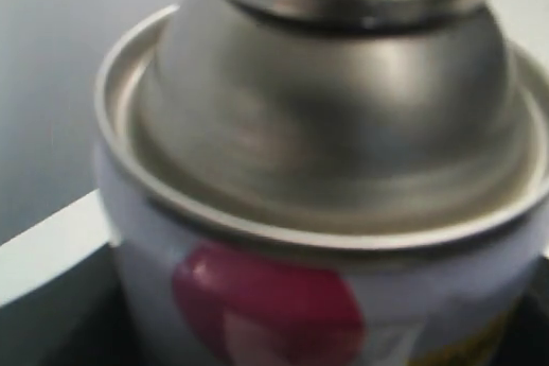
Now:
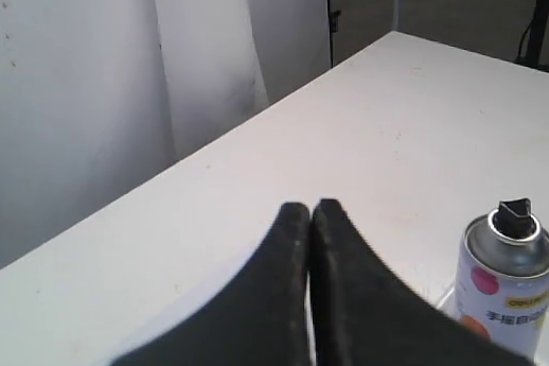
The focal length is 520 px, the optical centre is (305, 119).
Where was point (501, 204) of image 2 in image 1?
out of view
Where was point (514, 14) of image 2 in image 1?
out of view
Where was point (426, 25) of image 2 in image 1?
out of view
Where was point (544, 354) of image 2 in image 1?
out of view
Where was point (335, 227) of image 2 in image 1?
on the gripper
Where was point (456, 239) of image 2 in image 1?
out of view
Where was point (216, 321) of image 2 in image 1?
on the gripper
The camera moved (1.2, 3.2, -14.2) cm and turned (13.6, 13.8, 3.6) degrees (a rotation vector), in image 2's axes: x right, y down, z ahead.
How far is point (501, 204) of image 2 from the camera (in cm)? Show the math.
Same point in image 1: out of view, so can't triangulate
Depth ≈ 31.9 cm
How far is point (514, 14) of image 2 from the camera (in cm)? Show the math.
Same point in image 1: out of view, so can't triangulate
Depth ≈ 270.3 cm
